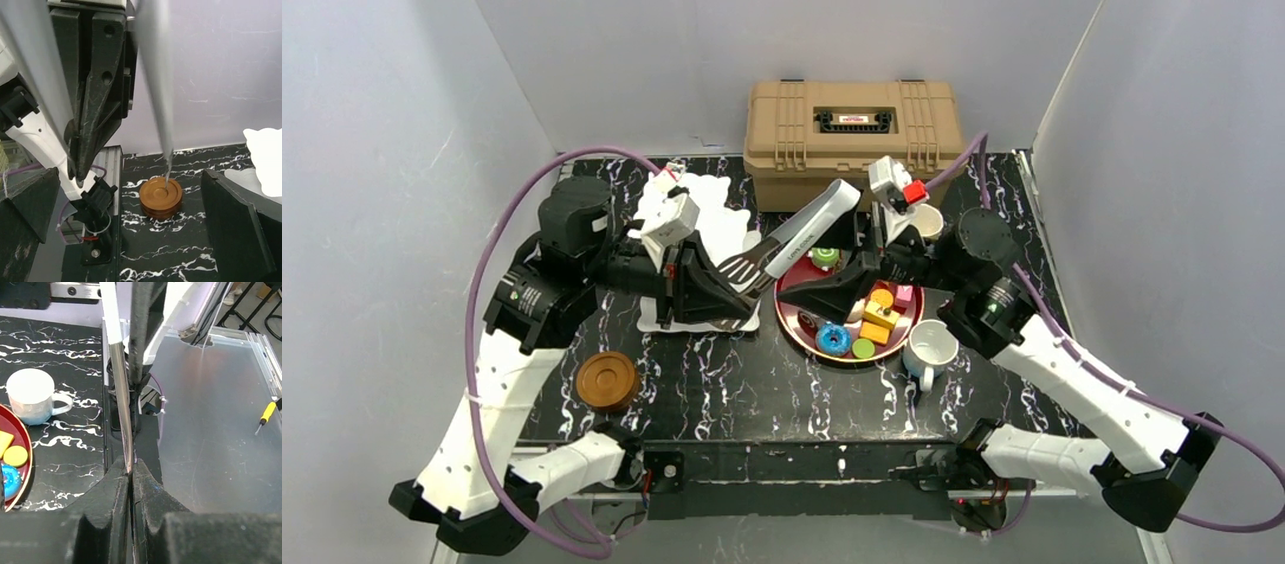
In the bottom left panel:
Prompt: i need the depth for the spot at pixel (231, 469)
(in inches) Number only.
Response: 26.0

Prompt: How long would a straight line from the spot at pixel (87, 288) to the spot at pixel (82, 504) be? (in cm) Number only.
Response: 15.6

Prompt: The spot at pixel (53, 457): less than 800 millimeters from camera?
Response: yes

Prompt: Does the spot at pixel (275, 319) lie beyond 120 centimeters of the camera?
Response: yes

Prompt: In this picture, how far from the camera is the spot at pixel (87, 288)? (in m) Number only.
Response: 0.187

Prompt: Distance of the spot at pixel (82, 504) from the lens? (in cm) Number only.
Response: 8.2

